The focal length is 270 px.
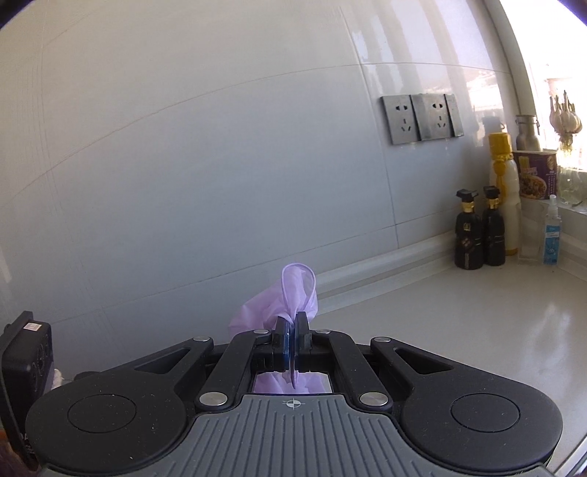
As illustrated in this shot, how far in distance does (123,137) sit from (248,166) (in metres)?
0.224

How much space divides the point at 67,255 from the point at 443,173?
2.442 feet

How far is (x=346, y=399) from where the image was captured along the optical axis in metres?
0.057

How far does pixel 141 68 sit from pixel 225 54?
0.482 feet

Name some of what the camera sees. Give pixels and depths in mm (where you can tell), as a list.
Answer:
- cuff (299, 284)
- wall sockets (422, 117): 412 mm

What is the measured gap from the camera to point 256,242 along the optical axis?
44.4 cm

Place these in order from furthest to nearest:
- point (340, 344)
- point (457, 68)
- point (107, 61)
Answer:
1. point (457, 68)
2. point (107, 61)
3. point (340, 344)

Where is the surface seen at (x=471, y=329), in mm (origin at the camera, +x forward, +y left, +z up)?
(321, -246, -102)

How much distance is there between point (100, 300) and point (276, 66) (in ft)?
1.724

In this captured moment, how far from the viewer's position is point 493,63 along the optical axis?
401 mm

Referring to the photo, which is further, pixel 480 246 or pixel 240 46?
pixel 480 246

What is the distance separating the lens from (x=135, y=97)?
0.337 metres

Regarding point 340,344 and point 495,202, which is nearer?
point 340,344

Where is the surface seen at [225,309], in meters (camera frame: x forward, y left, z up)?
(0.470, 0.127, -0.094)

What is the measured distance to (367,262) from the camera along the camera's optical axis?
48.2 centimetres

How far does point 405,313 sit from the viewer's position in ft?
1.341

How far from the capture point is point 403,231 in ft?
1.585

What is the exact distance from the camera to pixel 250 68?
0.356 metres
